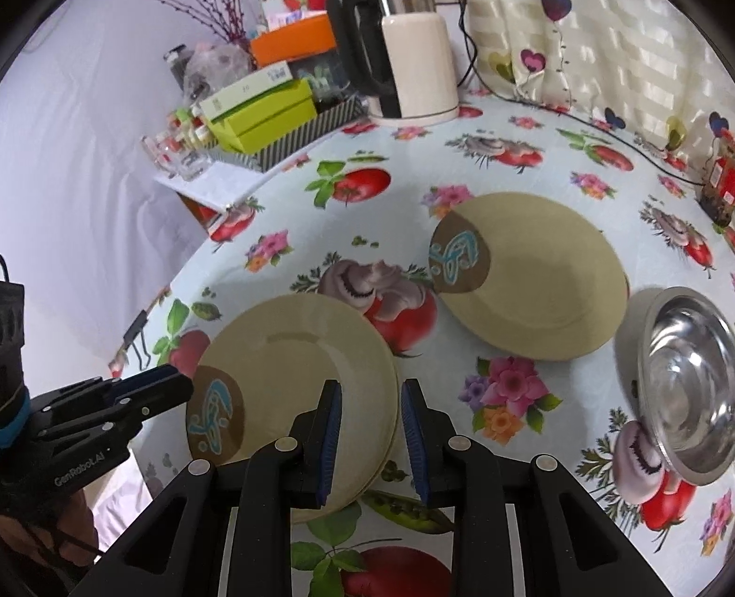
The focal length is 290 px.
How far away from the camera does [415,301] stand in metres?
0.20

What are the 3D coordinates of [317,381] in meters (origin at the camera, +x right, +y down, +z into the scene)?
(-0.031, 0.051, 0.172)

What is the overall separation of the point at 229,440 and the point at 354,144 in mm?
377

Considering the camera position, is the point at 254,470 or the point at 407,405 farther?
the point at 407,405

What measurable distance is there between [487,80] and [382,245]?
1.439 feet

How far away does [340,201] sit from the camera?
0.945ft

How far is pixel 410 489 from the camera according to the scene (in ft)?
0.43

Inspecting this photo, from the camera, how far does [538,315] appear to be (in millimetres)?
160

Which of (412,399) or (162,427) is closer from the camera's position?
(412,399)

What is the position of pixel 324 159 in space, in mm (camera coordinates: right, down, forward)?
(-58, -189, 357)

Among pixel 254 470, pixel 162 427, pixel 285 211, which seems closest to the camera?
pixel 254 470

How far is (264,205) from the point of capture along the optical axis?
0.33 meters

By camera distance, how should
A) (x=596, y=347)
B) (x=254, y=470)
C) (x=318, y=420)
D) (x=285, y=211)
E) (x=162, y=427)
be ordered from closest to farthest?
1. (x=254, y=470)
2. (x=318, y=420)
3. (x=596, y=347)
4. (x=162, y=427)
5. (x=285, y=211)

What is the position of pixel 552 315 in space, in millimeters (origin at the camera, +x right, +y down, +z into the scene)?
(118, 10, 157)

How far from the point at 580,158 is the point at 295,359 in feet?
1.26

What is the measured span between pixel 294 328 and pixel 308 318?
12 mm

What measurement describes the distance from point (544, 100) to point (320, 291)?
1.733 ft

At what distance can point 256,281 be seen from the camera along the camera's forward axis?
9.96 inches

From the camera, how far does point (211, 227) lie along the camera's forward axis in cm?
82.6

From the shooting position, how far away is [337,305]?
7.19 inches

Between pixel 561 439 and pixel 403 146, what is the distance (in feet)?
1.14

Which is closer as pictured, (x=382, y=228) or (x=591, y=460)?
(x=591, y=460)

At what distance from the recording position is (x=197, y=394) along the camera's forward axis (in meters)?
0.17
